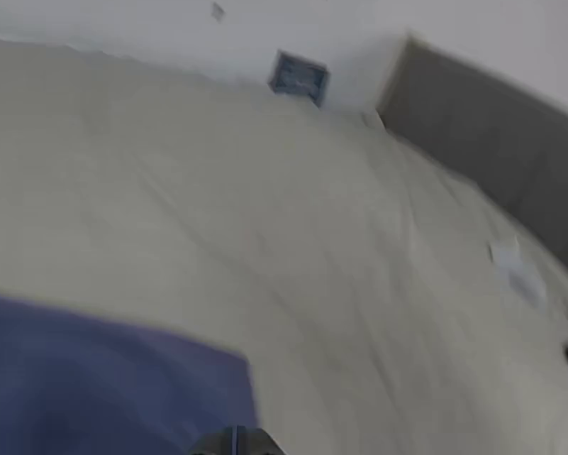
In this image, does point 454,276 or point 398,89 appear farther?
point 398,89

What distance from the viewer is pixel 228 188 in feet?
1.544

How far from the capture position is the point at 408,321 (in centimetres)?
39.5

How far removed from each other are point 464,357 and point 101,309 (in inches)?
13.76

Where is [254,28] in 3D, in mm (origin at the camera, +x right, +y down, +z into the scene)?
(-72, -594, 1119)

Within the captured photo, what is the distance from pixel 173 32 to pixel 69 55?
353mm

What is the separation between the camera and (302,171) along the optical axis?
23.86 inches

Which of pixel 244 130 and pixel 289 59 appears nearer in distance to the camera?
pixel 244 130

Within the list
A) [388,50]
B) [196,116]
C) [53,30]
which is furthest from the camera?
[388,50]

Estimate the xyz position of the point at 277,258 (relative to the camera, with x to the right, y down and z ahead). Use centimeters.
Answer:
(-0.6, 3.0, 39.5)

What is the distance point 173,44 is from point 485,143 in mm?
873

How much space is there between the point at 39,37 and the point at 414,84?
3.585 ft

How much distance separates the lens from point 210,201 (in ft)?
1.415

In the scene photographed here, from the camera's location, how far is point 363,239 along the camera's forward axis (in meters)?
0.500

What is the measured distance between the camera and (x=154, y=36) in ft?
3.396

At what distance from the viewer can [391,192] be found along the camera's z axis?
678mm

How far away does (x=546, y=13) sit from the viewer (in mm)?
1371

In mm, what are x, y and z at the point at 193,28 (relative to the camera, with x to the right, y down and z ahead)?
(-245, -577, 1061)

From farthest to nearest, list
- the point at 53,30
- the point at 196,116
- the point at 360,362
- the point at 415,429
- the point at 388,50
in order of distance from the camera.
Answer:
1. the point at 388,50
2. the point at 53,30
3. the point at 196,116
4. the point at 360,362
5. the point at 415,429

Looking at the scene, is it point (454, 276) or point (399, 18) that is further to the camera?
point (399, 18)

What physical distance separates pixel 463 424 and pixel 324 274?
0.644ft

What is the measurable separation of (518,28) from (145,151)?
64.26 inches

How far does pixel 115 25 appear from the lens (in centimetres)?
97.9
